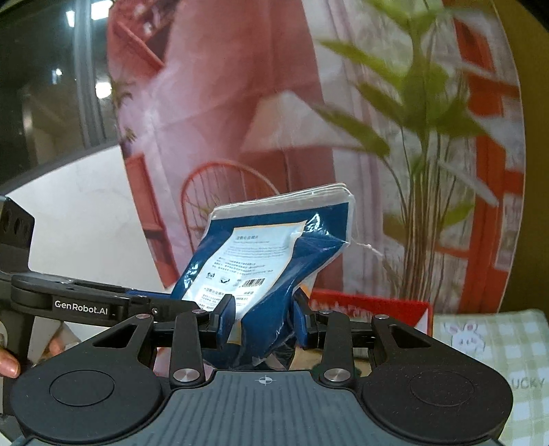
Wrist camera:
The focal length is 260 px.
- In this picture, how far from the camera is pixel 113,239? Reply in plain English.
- About 107.8 cm.
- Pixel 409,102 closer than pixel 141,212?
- yes
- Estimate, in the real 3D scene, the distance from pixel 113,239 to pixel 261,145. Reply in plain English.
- I'd say 91.4 cm.
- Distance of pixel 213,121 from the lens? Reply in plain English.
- I'd say 60.6 cm.
